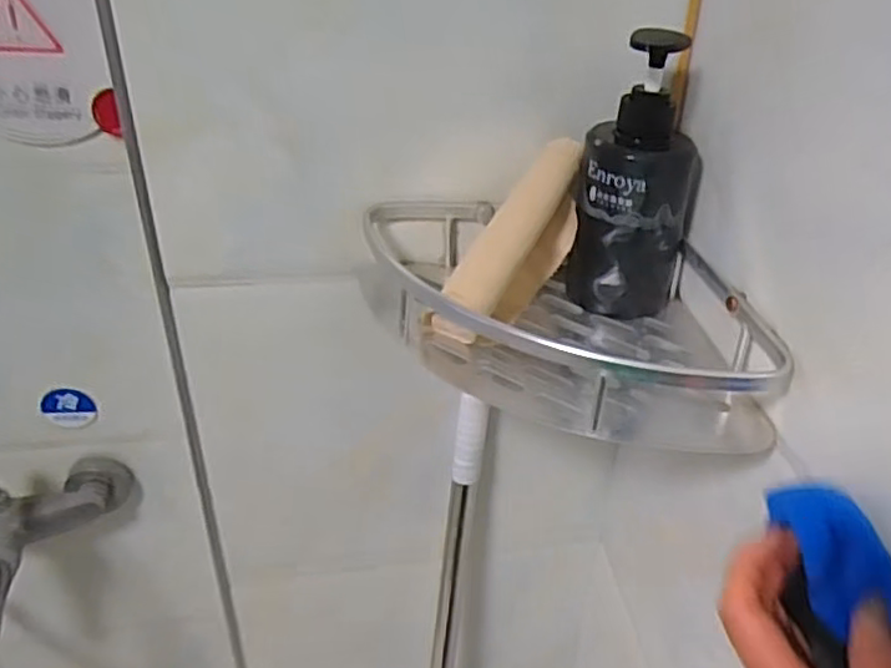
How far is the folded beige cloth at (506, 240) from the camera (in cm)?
46.9
